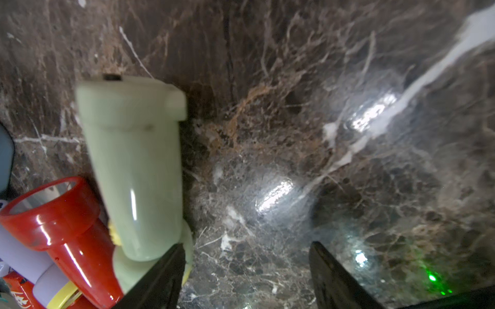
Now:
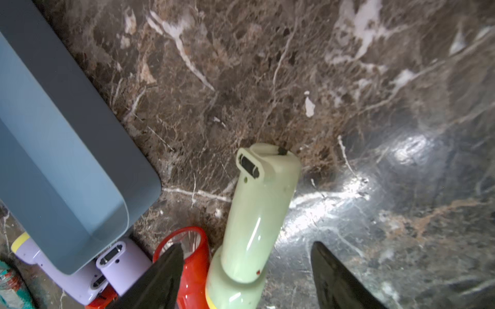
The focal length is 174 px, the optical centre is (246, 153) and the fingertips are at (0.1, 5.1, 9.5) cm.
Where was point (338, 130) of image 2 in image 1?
[116, 19]
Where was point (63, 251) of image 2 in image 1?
out of view
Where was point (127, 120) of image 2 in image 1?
out of view
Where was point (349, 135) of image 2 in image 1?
[128, 24]
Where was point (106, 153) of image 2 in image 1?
out of view
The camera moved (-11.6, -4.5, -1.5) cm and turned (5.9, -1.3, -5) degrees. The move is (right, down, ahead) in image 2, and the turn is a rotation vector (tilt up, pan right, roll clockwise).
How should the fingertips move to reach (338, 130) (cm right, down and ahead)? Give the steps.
Same point in image 1: (116, 19)
Lens distortion: small
Corrected for the turn = (116, 19) rotated by (-5.9, 1.3, 5) degrees = (141, 38)
Disparity in x = 141 − 338 = -197 px
Pixels from centre = 141 − 246 = -105 px
Depth = (focal length × move right − pixels from centre × move ahead) / disparity = (174 × (-11.6) − (-105) × (-1.5)) / (-197) = (-2018.4 − 157.5) / (-197) = -2175.9 / (-197) = 11.0 cm
Right of the camera = (x − centre x) × depth / focal length = (338 − 246) × 11.0 / 174 = 5.8 cm
Down from the camera = (y − centre y) × depth / focal length = (130 − 153) × 11.0 / 174 = -1.5 cm
From the fingertips = (right, down, depth) − fingertips = (5.8, -1.5, 11.0) − (0.1, 5.1, 9.5) = (5.7, -6.6, 1.5) cm
Between the fingers? no
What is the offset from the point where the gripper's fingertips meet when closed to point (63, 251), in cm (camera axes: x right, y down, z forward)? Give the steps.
Same point in image 1: out of view, so can't triangulate
Estimated depth ≈ 21.0 cm
Right of the camera ≈ -22.2 cm
Down from the camera ≈ 11.1 cm
From the fingertips = (right, down, depth) − fingertips = (-22.2, 11.1, 21.0) − (0.1, 5.1, 9.5) = (-22.3, 6.0, 11.5) cm
Between the fingers? no
